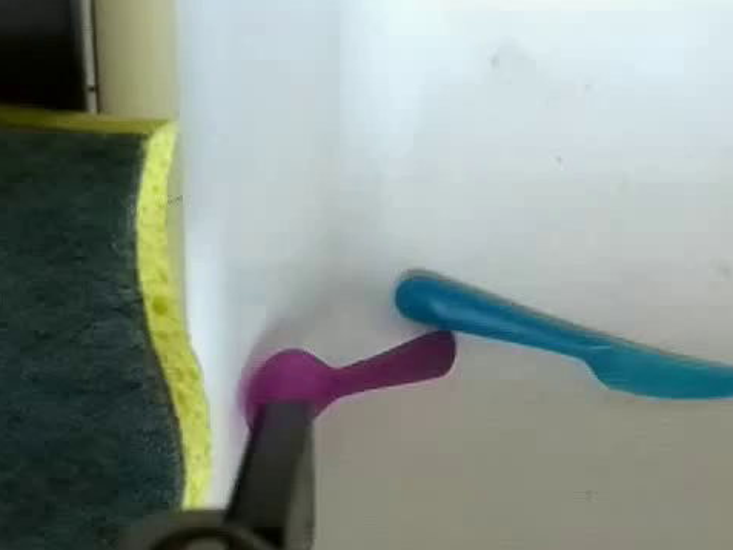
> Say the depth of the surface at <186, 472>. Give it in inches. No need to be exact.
~11 inches
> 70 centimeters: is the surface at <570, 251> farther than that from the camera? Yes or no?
No
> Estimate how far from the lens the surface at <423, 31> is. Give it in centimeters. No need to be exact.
~49 centimeters
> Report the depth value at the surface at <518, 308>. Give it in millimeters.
~520 millimeters
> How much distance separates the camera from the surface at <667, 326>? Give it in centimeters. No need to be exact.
~52 centimeters
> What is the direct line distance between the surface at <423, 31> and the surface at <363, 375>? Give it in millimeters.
~150 millimeters
